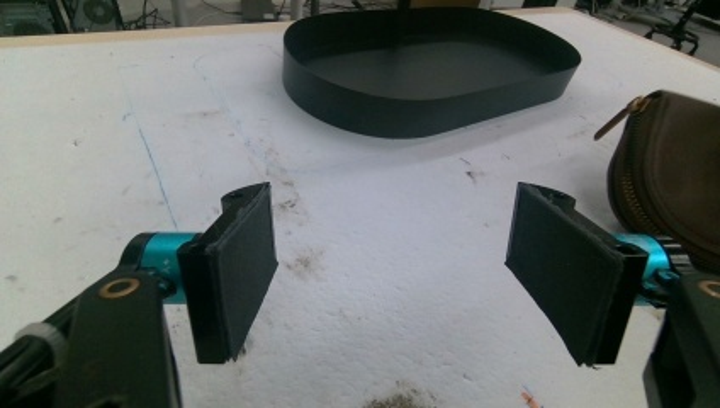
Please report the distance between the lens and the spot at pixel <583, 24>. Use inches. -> 21.8 in.
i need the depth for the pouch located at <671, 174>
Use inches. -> 8.2 in.
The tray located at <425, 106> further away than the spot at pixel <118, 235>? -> Yes.
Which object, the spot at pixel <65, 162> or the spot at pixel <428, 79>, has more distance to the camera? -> The spot at pixel <428, 79>.
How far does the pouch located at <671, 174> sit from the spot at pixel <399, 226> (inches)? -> 6.3 in.
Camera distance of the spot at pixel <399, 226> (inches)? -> 7.7 in.
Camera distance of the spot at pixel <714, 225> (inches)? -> 7.9 in.
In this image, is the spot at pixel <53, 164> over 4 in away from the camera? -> Yes.
